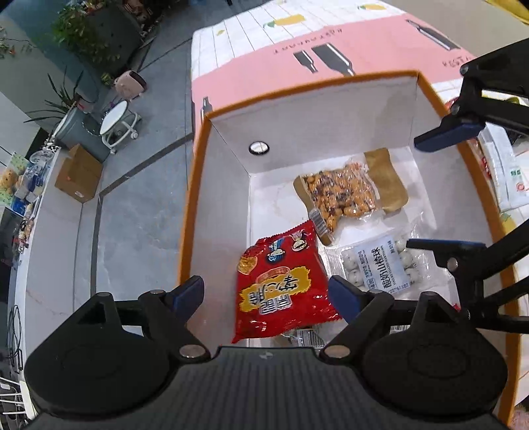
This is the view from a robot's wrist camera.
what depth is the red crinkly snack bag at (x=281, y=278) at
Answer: 202 mm.
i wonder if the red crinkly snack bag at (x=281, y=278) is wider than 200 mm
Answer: No.
